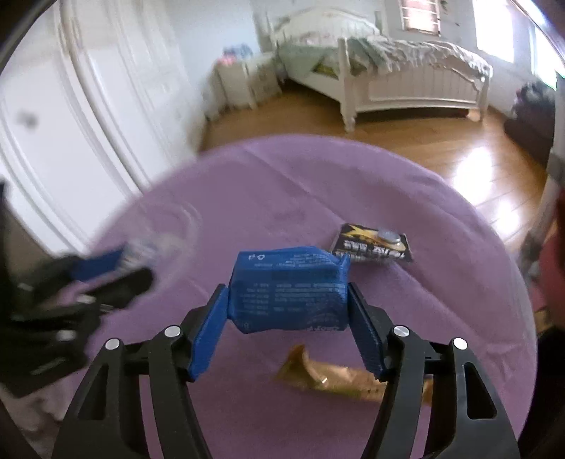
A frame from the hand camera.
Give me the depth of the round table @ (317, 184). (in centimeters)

~23.4 cm

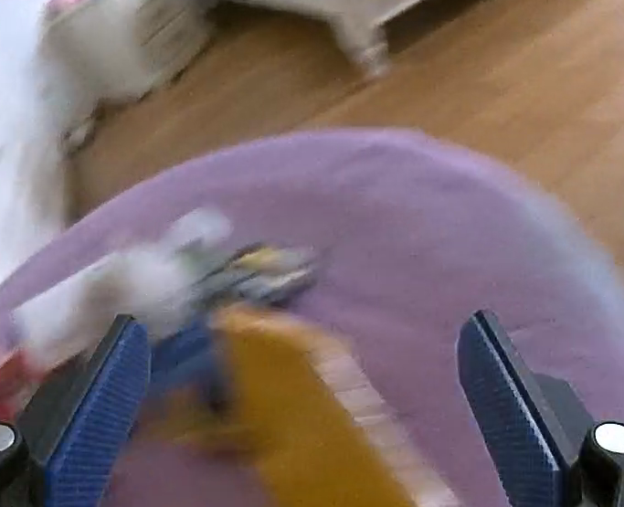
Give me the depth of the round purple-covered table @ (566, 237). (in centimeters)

~25.5 cm

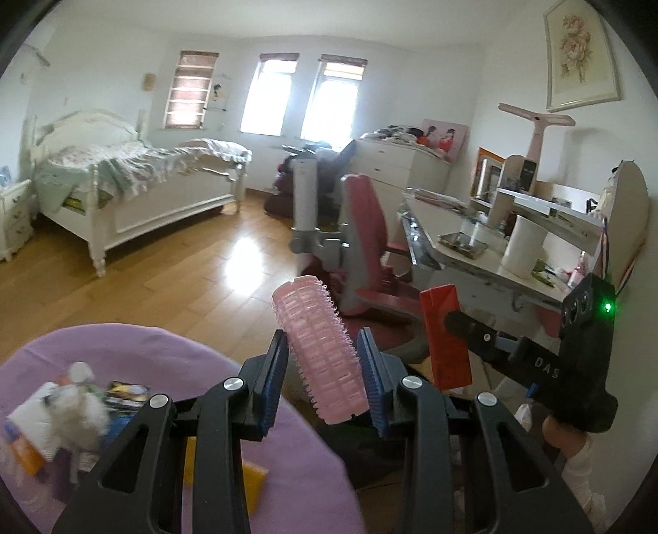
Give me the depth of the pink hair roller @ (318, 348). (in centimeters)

~11.0 cm

